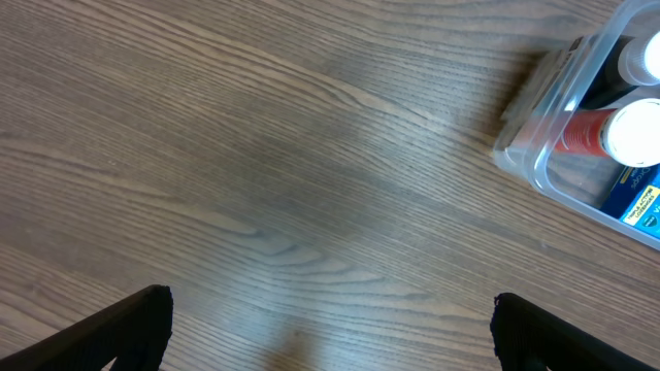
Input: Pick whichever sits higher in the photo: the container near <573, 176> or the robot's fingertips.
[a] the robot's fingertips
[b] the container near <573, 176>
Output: [b] the container near <573, 176>
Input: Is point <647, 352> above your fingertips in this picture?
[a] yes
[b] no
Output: [b] no
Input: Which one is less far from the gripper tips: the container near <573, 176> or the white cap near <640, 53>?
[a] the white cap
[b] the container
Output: [a] the white cap
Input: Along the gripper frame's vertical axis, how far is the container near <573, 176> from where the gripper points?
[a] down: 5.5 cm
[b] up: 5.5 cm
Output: [a] down: 5.5 cm
